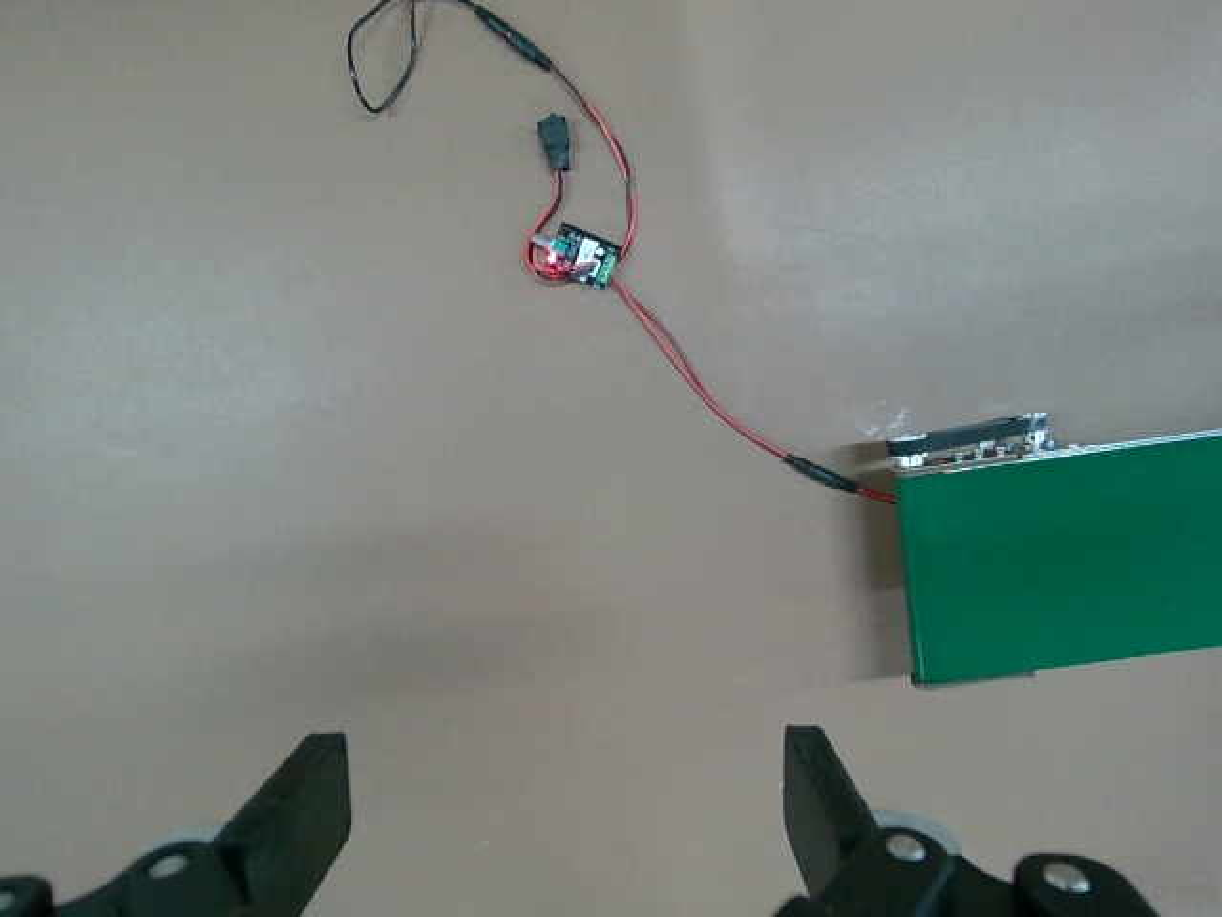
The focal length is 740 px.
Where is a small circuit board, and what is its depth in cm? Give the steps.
Location: (587, 256)
Opposite edges: (551, 242), (614, 270)
Size in pixels = sqrt((614 - 551)**2 + (270 - 242)**2) = 69 px
Physical size ~ 5.0 cm
Distance = focal length * physical size / size in pixels = 740 * 5.0 / 69 = 53.6 cm
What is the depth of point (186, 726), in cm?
60.9
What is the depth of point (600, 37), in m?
0.537
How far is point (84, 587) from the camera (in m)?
0.596
